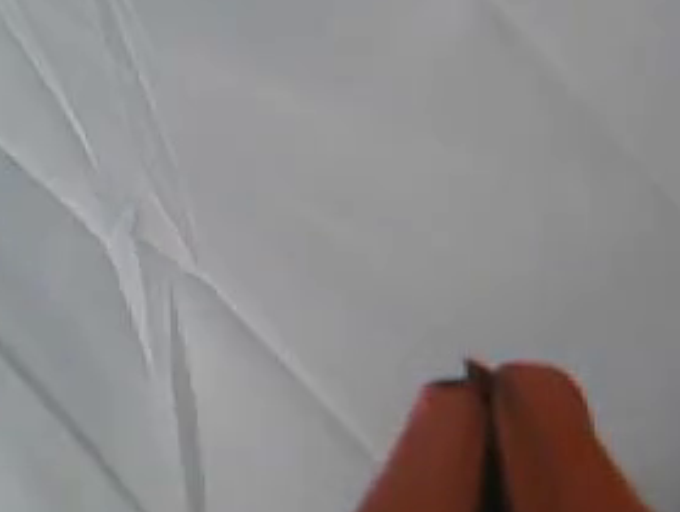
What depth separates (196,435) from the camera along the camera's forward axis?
2.559 ft

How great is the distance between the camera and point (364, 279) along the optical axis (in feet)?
2.422

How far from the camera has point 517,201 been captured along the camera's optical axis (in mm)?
712

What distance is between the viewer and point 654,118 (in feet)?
2.258

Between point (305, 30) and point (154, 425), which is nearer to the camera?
point (305, 30)

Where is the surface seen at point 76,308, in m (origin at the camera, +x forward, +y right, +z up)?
(0.767, -0.158, -0.030)

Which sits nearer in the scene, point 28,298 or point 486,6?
point 486,6

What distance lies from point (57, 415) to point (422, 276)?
244 mm

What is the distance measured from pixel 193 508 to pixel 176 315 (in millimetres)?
126

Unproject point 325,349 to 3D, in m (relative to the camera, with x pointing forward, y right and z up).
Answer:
(0.754, -0.008, -0.057)

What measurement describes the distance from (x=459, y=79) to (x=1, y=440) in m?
0.364

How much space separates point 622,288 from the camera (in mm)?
718

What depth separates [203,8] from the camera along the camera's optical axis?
2.312ft

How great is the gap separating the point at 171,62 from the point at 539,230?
23.9cm

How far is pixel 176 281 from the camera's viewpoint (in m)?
0.754

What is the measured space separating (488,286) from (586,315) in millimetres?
62

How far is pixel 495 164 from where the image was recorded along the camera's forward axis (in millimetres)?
708

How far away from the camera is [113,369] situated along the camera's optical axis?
775 millimetres

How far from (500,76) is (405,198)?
0.306 feet

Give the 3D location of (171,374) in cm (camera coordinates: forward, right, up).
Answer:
(77.1, -10.2, -7.2)

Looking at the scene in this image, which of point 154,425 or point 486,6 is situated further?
point 154,425
